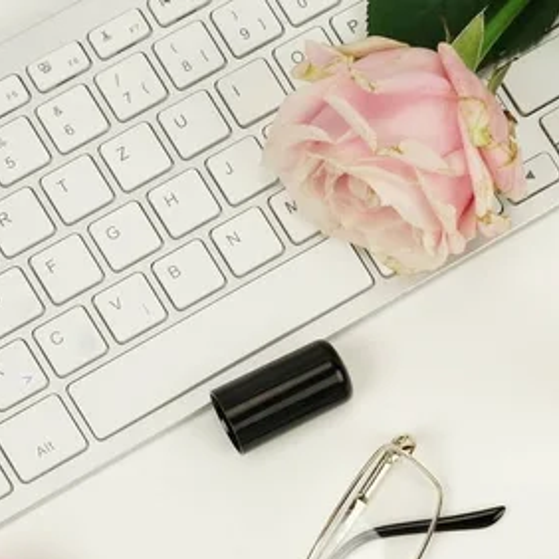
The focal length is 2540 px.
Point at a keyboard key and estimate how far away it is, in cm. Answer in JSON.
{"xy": [215, 343], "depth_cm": 69.3}
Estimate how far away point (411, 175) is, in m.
0.651
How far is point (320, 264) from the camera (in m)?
0.696
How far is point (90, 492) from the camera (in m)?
0.692
